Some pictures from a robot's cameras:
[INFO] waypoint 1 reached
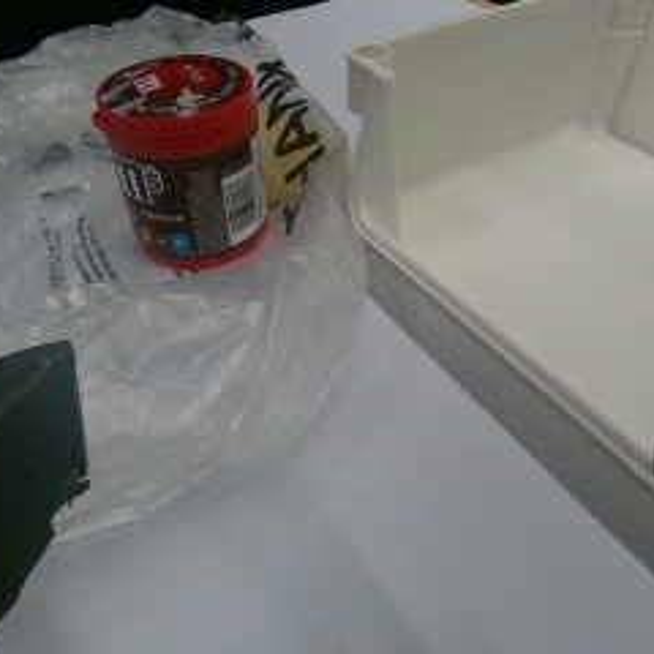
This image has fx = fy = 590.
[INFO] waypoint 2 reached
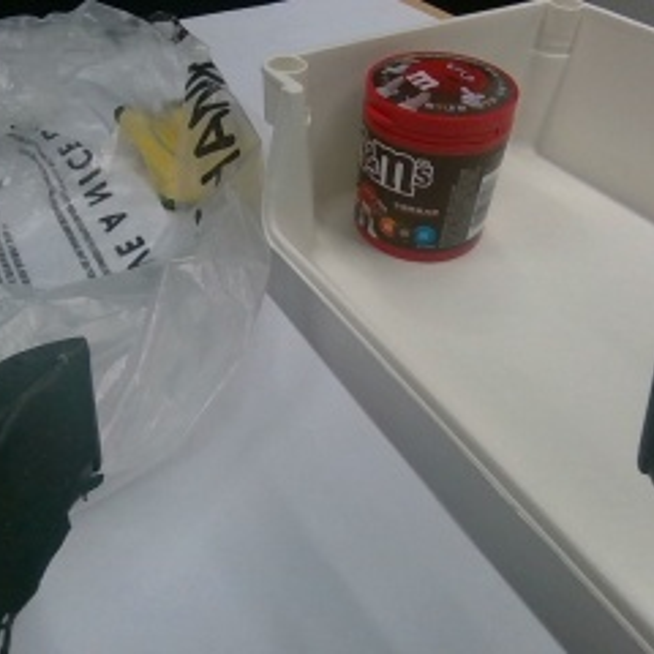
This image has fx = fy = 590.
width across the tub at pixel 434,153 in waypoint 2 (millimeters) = 59
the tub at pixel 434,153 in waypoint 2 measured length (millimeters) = 91
